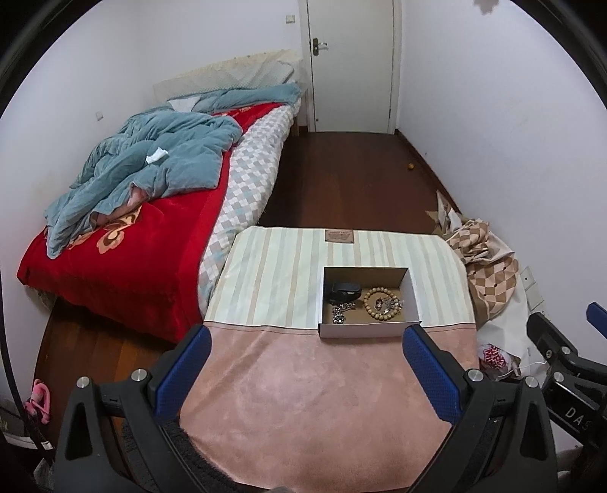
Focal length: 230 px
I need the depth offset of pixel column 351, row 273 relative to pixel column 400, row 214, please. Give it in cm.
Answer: Approx. -87 centimeters.
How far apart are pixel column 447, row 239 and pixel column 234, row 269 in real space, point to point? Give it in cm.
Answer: Approx. 86 centimeters.
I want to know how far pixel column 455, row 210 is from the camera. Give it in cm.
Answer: Approx. 126 centimeters.
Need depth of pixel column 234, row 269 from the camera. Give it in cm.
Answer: Approx. 54 centimeters.
